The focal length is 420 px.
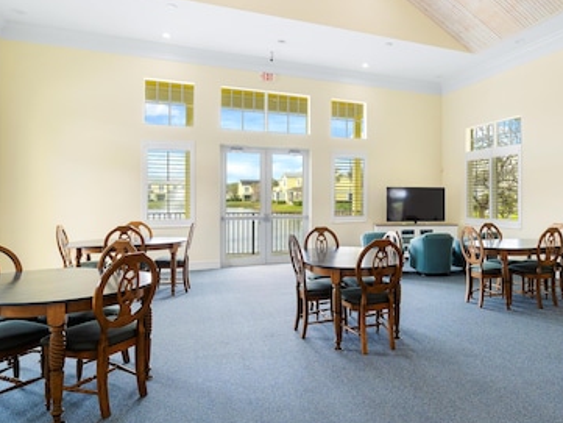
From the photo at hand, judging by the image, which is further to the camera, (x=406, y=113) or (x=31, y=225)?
(x=406, y=113)

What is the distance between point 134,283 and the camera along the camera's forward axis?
3.14 m

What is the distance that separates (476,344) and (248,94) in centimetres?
651

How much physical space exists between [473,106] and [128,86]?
21.9ft

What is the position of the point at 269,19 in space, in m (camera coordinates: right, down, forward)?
(-0.14, -2.99, 6.59)

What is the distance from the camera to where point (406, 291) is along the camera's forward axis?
5776 millimetres

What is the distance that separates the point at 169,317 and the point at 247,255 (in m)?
3.61

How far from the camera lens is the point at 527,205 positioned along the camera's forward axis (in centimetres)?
683

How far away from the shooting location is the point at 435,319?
4.47m

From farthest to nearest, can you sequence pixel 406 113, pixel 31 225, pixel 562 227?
1. pixel 406 113
2. pixel 31 225
3. pixel 562 227

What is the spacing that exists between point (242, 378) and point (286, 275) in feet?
13.6

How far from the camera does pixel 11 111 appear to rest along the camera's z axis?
25.1 ft

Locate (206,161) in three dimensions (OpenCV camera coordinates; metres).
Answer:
(-1.32, -0.96, 8.36)

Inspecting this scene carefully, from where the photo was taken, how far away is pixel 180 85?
8.26 metres

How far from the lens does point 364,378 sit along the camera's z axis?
317 centimetres

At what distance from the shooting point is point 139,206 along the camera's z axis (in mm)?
8102

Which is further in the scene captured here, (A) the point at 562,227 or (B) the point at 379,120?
(B) the point at 379,120

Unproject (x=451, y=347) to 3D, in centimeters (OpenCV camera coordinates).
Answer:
(157, 124, 365)

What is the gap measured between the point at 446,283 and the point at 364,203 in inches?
126

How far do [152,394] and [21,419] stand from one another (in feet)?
2.40

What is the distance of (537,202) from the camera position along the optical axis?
6631mm

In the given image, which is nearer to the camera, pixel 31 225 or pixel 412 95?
pixel 31 225

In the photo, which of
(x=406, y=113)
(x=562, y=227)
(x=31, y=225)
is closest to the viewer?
(x=562, y=227)
